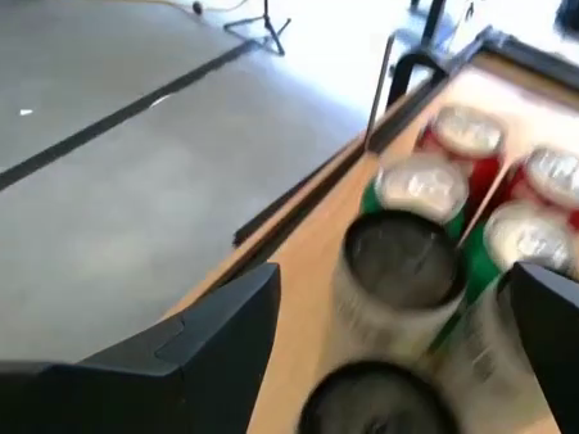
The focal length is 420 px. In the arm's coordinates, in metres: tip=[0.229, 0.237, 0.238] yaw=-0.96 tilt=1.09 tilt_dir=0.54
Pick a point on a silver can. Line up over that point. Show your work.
Silver can: pixel (403, 270)
Going straight down, the gripper lands at: (360, 368)
Error right in the image ≈ 0.016 m
Error up in the image ≈ 0.035 m
Image right, in the arm's axes = (cos(yaw), sin(yaw)) = (cos(-0.96), sin(-0.96)) = (0.574, -0.819)
Image up, in the arm's axes = (-sin(yaw), cos(yaw)) = (0.819, 0.574)
Move = error right × image right + error up × image up = 0.016 × (0.574, -0.819) + 0.035 × (0.819, 0.574) = (0.038, 0.007) m
New position = tip + move = (0.229, 0.237) + (0.038, 0.007) = (0.267, 0.244) m
Length of the move = √(0.038² + 0.007²) = 0.039 m
Lined up already (within 0.02 m)? 0.039 ≥ 0.02, so no
